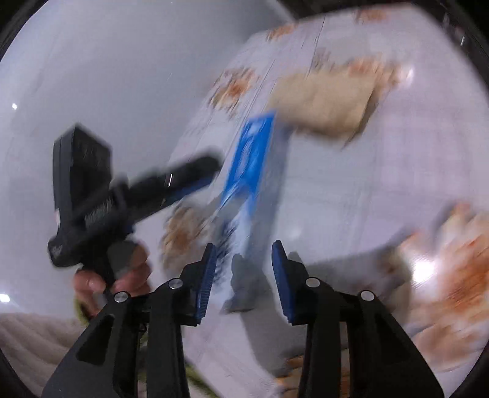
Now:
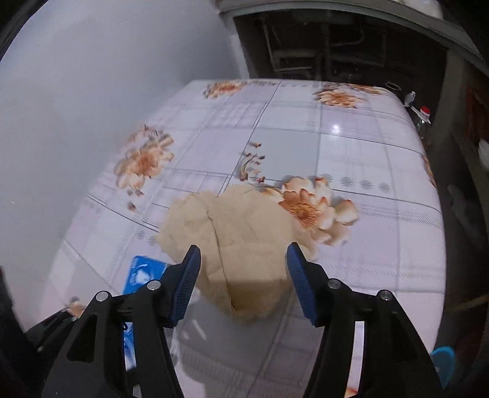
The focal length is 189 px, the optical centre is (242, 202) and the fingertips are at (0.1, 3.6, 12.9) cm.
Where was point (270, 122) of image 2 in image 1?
[327, 37]
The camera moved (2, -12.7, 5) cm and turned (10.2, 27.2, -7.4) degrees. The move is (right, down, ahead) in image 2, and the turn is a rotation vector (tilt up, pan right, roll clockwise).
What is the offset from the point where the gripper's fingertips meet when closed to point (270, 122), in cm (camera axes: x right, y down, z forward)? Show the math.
Match in image 1: (327, 37)
Lens distortion: too large to triangulate
Depth by eye ≈ 30.5 cm
Right of the camera ≈ 5.0 cm
Down from the camera ≈ -14.0 cm
Offset = (right, down, depth) - fingertips = (5.0, -14.0, 30.5) - (0.1, 3.6, 12.9) = (4.9, -17.6, 17.6) cm
Would closing now pinch that exact spot? no
